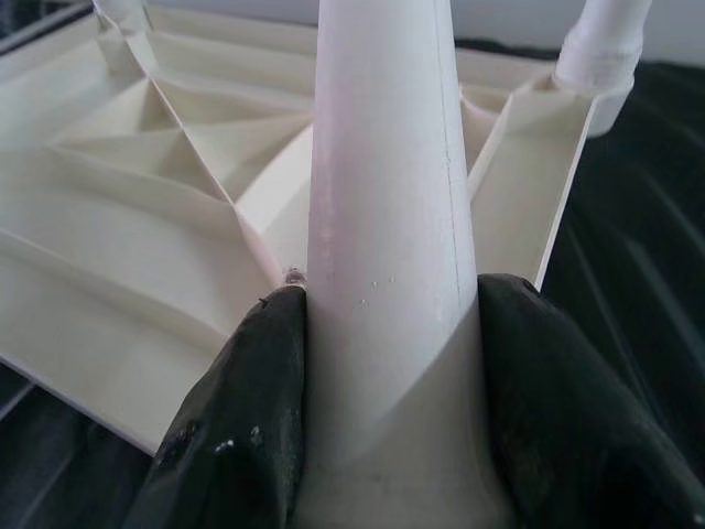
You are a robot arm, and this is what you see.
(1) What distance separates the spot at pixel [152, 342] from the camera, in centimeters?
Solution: 19.5 centimeters
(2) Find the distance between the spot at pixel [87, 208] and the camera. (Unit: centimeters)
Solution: 25.6 centimeters
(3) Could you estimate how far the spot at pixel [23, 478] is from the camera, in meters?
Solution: 0.183 meters
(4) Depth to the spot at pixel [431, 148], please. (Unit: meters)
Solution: 0.088 meters
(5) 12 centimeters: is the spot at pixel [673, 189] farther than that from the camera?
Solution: Yes
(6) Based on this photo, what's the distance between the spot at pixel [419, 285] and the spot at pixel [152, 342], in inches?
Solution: 6.2 inches
